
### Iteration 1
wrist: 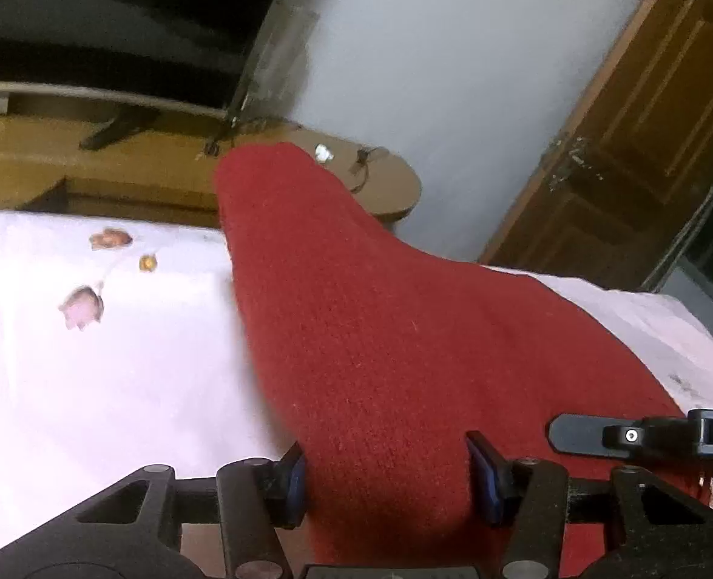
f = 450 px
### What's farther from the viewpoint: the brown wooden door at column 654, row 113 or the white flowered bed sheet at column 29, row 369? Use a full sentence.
When the brown wooden door at column 654, row 113 and the white flowered bed sheet at column 29, row 369 are compared by camera distance, the farther is the brown wooden door.


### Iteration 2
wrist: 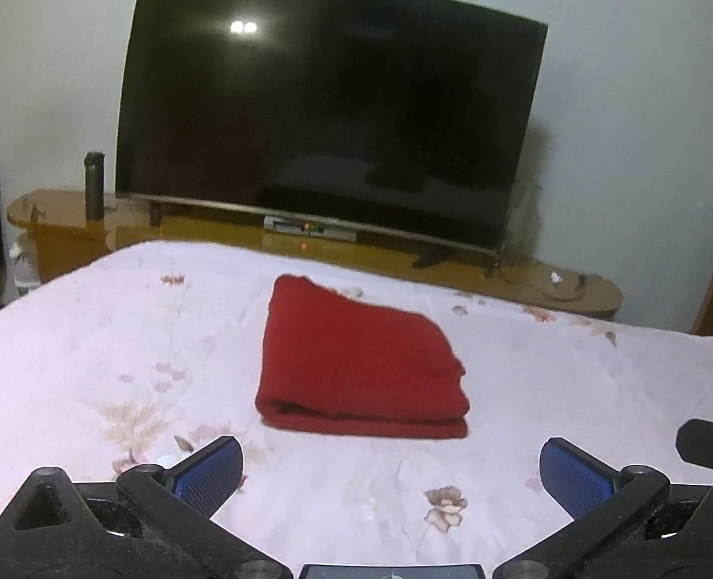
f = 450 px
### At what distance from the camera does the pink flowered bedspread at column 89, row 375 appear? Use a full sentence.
Relative to the camera, the pink flowered bedspread at column 89, row 375 sits at a depth of 45.2 cm.

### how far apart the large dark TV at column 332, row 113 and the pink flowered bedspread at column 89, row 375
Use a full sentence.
The direct distance between the large dark TV at column 332, row 113 and the pink flowered bedspread at column 89, row 375 works out to 96.2 cm.

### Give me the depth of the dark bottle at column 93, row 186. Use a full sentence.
The distance from the camera to the dark bottle at column 93, row 186 is 120.9 cm.

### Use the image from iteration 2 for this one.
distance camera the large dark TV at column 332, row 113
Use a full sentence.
The large dark TV at column 332, row 113 appears at a camera distance of 119.3 cm.

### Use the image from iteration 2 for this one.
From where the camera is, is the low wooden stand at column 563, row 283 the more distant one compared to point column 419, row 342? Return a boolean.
True

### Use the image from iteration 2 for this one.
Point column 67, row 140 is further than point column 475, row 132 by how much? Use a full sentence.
With point column 475, row 132 set to zero depth, point column 67, row 140 sits at 34.9 cm.

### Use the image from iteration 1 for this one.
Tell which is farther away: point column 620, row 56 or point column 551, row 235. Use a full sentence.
Comparing point column 551, row 235 and point column 620, row 56, the more distant object is point column 551, row 235.

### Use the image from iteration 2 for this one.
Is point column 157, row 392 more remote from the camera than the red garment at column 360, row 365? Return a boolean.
False

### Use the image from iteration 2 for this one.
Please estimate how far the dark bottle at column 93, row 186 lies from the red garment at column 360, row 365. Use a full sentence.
The real-world distance between the dark bottle at column 93, row 186 and the red garment at column 360, row 365 is approximately 112.5 cm.

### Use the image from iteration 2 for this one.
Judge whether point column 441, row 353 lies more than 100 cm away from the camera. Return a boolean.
False

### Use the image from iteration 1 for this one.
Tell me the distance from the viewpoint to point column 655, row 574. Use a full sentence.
From where the picture was taken, point column 655, row 574 is about 4.7 cm away.

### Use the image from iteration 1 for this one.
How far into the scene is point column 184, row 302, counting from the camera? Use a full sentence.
The camera sees point column 184, row 302 at a depth of 31.1 cm.

